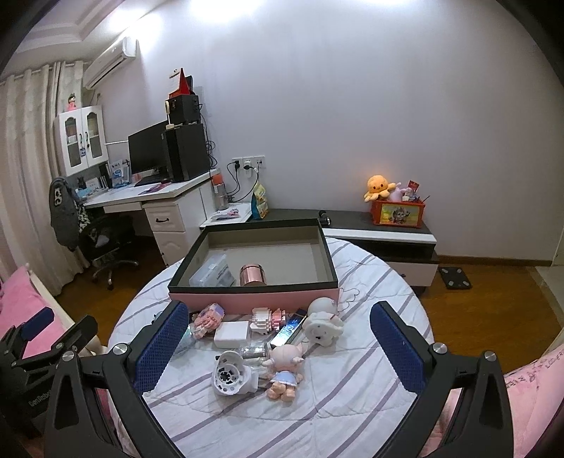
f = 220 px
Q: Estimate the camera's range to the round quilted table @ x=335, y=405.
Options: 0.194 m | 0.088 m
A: 0.194 m
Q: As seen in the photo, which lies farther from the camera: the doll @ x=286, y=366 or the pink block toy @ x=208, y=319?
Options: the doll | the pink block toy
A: the pink block toy
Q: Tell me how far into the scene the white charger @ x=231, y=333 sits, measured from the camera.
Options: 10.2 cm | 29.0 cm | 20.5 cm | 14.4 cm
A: 29.0 cm
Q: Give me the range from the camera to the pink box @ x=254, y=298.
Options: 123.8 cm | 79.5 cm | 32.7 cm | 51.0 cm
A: 32.7 cm
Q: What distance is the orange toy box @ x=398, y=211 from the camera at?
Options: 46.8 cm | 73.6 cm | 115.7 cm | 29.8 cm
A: 115.7 cm
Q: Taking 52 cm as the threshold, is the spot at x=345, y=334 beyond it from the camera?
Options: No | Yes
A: No
